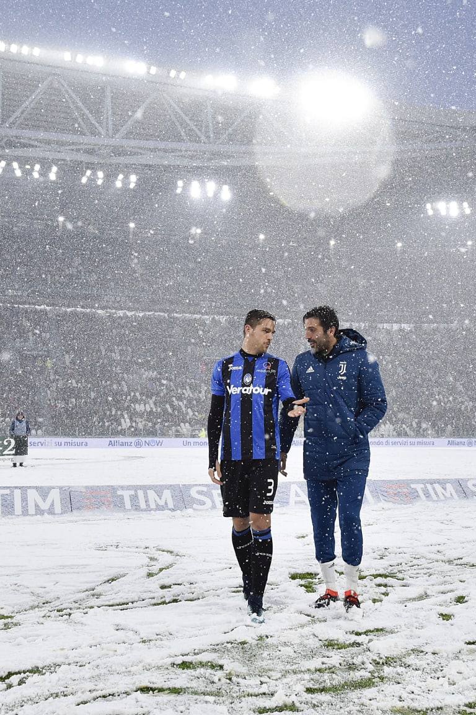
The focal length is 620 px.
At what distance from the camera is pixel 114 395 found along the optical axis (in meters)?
28.8

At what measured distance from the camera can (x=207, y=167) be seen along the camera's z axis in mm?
27609

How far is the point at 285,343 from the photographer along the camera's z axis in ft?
114

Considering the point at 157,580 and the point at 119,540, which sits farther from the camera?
the point at 119,540

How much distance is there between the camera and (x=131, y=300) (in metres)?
32.9

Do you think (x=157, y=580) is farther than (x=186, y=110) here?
No

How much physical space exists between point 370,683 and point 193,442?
21.9 metres

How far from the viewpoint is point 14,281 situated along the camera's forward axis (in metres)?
30.8

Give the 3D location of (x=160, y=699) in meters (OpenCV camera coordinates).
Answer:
(-0.32, 1.39, 2.50)

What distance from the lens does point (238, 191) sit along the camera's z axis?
30.9 m

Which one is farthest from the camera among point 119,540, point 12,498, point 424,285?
point 424,285

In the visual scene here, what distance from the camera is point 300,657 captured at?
9.82 ft

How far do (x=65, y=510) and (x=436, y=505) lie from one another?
16.7 ft

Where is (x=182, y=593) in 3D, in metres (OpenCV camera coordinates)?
(-0.38, 1.63, 4.26)

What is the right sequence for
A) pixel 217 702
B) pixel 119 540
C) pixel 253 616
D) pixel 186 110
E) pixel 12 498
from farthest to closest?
pixel 186 110 → pixel 12 498 → pixel 119 540 → pixel 253 616 → pixel 217 702

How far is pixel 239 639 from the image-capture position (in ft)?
10.7

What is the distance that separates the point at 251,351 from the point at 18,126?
24473mm

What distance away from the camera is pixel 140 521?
24.6ft

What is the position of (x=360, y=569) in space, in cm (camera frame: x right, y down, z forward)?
(99, 172, 500)

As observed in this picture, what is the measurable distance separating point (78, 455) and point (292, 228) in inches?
796

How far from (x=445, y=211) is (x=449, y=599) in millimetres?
32569

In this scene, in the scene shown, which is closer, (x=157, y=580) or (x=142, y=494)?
(x=157, y=580)

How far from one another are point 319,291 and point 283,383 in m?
32.1
